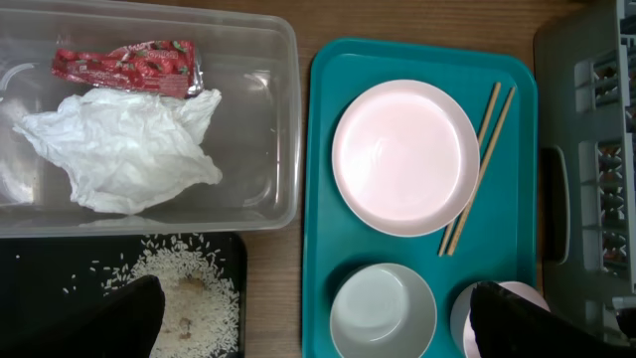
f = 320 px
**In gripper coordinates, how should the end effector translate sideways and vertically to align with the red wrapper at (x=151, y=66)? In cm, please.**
16.7 centimetres left; 3.3 centimetres up

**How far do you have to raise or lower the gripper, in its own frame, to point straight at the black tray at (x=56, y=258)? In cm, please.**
15.0 centimetres down

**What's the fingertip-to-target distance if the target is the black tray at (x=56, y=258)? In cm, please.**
36.9 centimetres

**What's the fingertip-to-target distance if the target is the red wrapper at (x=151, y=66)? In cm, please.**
31.7 centimetres

